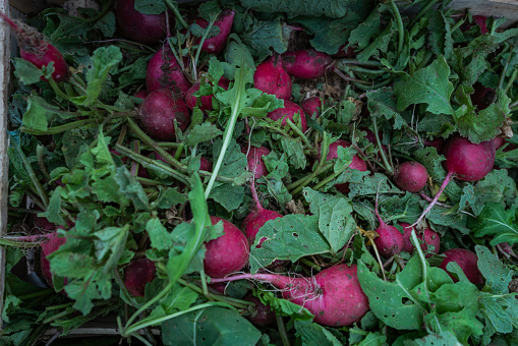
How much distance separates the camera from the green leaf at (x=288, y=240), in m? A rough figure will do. 0.28 m from the camera.
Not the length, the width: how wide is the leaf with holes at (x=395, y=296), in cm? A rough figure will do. Looks like 4 cm.
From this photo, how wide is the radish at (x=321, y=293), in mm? About 35 mm, judging by the image.
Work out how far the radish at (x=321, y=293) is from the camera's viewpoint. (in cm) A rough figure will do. Somewhere near 28 cm.
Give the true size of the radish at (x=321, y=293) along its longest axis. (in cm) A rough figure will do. Looks like 10 cm.
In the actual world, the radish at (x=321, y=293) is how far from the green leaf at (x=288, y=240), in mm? Around 40 mm, point to point.
